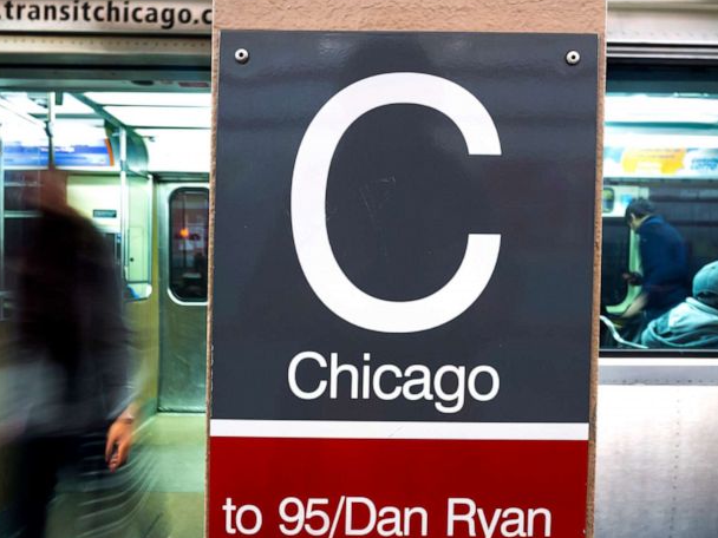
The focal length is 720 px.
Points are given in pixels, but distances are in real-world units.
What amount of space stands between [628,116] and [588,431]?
1.78m

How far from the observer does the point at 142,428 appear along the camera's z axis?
16.7 feet

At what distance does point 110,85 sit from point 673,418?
2.42m

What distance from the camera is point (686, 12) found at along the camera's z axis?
8.02ft

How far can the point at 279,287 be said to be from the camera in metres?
1.08

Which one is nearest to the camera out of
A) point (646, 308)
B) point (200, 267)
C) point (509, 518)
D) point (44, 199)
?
point (509, 518)

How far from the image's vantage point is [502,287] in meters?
1.07

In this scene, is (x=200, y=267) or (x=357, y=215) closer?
(x=357, y=215)

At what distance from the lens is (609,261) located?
2.54 m

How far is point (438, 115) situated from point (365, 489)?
570 mm

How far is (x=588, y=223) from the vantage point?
1.07 metres

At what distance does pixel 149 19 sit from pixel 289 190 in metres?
1.70

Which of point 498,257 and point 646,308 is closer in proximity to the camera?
point 498,257

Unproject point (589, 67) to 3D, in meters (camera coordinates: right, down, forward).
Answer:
(0.35, -0.30, 1.07)

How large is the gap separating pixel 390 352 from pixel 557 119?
1.40 feet

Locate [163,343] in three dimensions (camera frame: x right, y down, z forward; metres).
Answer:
(-1.45, 0.56, 5.49)

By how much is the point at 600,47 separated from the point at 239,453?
0.81 meters

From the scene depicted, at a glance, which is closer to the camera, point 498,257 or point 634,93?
point 498,257

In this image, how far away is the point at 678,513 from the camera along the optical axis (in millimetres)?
2424

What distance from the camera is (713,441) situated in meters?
2.42

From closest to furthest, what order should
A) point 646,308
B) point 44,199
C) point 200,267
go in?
1. point 44,199
2. point 646,308
3. point 200,267

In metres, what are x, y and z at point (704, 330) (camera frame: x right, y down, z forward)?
(1.24, 0.22, 2.51)

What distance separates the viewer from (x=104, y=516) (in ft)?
9.38
